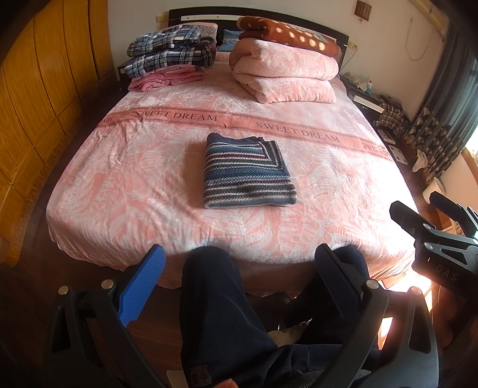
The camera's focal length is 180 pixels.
[request] i need the depth for the plush pink bedspread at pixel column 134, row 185
Use m.
[reply] 0.520 m
[request] In the real world, how wide is the folded striped knit sweater (m)?
[reply] 0.252 m
